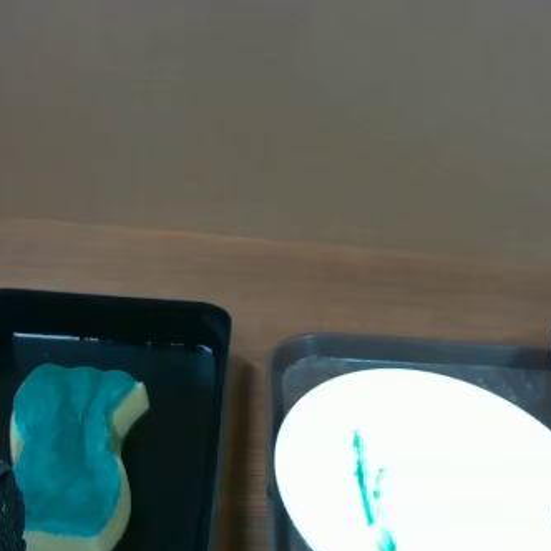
Going by the picture, should the sponge be shifted left or right to make it less off-centre? right
In which direction, left or right, would the sponge travel across the frame if it were brought toward the middle? right
